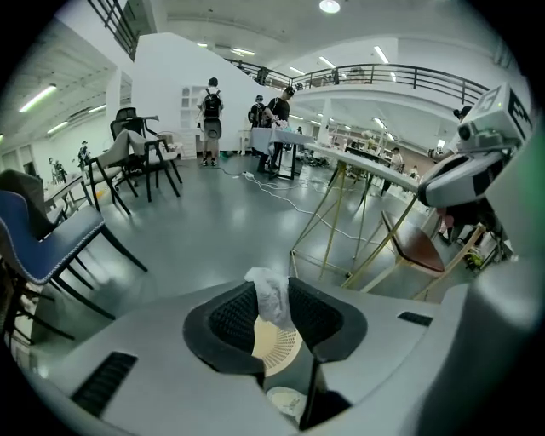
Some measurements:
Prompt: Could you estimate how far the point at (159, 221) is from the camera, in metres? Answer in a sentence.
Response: Seen from the camera, the point at (159, 221) lies at a depth of 0.934 m.

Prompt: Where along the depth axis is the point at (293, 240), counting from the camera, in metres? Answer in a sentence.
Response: The distance from the camera to the point at (293, 240) is 1.010 m.

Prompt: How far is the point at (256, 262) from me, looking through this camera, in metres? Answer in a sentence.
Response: Relative to the camera, the point at (256, 262) sits at a depth of 0.793 m.

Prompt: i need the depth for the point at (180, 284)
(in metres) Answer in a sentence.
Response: The camera's distance to the point at (180, 284) comes out to 0.572 m.

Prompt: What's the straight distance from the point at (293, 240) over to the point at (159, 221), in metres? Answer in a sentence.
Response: Measured point to point, the point at (293, 240) and the point at (159, 221) are 1.184 m apart.

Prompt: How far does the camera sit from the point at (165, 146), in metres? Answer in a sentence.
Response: The camera is separated from the point at (165, 146) by 1.265 m.

